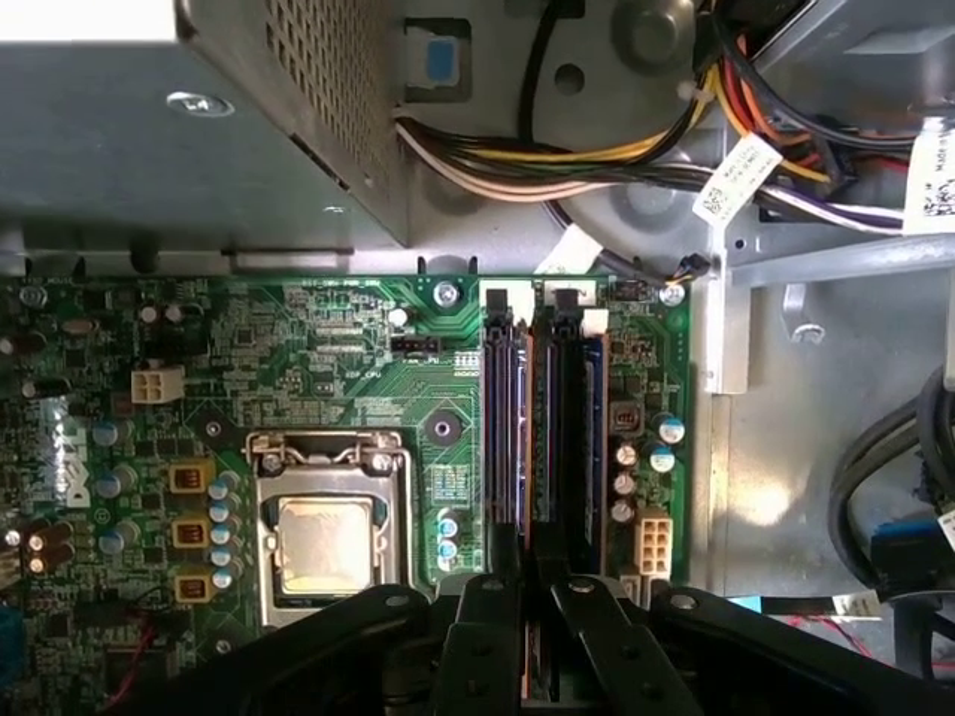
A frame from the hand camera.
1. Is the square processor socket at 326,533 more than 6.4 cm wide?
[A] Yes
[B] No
[B] No
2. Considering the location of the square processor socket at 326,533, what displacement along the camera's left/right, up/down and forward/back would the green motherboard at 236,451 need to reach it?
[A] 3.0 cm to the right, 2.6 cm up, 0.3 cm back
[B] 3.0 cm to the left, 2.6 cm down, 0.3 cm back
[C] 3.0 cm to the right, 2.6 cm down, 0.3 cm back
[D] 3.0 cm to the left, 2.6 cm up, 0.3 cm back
[C] 3.0 cm to the right, 2.6 cm down, 0.3 cm back
